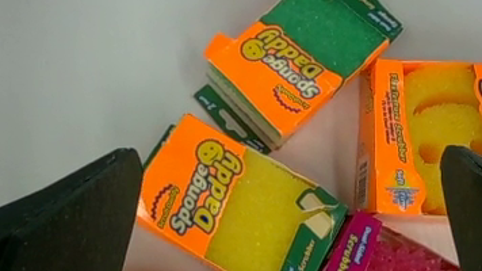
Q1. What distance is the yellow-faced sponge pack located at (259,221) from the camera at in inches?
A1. roughly 12.3 in

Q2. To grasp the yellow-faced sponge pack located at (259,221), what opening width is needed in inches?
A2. roughly 2.8 in

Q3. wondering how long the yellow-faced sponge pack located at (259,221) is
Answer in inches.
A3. roughly 4.6 in

